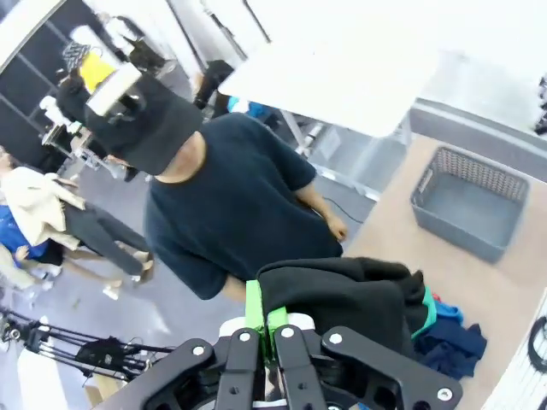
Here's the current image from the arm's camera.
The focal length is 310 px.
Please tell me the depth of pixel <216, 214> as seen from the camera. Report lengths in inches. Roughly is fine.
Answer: 28
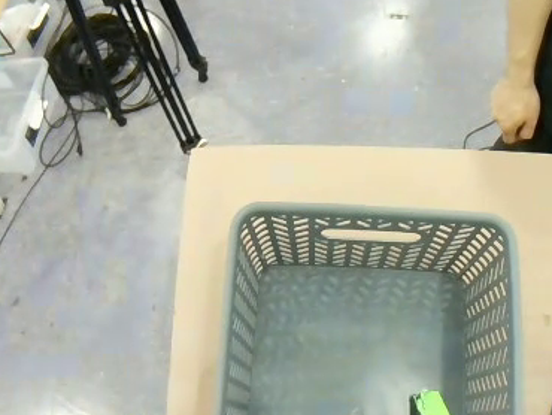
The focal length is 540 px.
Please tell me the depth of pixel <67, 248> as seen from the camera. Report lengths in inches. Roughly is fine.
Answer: 59
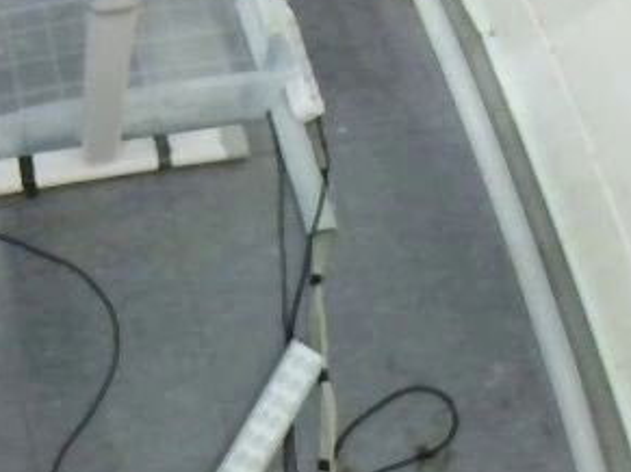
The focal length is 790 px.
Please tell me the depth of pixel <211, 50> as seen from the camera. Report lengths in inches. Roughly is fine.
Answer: 57
